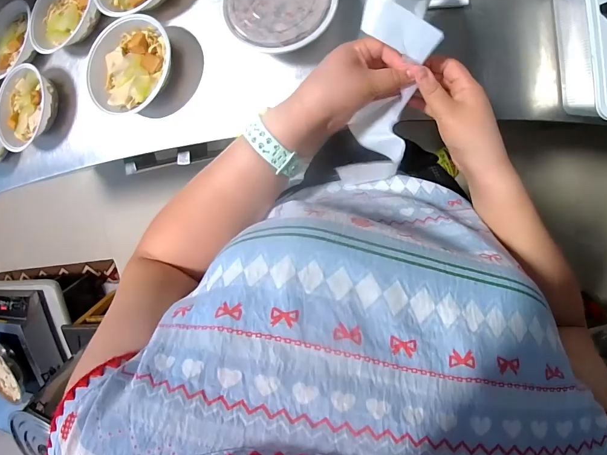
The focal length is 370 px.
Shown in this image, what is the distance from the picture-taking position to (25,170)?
64.2 cm

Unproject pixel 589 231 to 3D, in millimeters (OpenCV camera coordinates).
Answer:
(1320, 5, 1354)

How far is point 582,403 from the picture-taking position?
6.70 inches

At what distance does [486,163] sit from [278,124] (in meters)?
0.20

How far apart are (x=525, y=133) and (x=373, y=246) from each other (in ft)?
4.21

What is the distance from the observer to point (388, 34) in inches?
11.82

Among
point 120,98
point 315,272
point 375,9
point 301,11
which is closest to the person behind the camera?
point 315,272

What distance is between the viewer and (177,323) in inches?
8.85

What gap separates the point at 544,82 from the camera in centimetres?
51.0

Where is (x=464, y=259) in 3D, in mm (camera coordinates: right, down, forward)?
(119, 23, 257)

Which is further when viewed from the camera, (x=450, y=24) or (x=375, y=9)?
(x=450, y=24)

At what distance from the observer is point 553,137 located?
3.961 ft

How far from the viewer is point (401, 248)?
0.847 feet

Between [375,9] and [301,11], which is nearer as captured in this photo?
[375,9]

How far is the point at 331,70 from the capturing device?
329mm

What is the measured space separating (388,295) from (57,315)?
4.927 ft

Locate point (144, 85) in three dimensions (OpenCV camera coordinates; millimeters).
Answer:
(-265, -228, 536)

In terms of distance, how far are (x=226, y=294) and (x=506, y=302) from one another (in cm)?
19.0

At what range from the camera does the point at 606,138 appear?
1.20 m

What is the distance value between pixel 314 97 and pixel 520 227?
230 millimetres

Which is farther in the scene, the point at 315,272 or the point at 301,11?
the point at 301,11

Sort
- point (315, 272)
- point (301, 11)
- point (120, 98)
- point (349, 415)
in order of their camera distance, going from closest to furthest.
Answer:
1. point (349, 415)
2. point (315, 272)
3. point (301, 11)
4. point (120, 98)

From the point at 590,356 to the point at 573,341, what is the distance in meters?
0.03
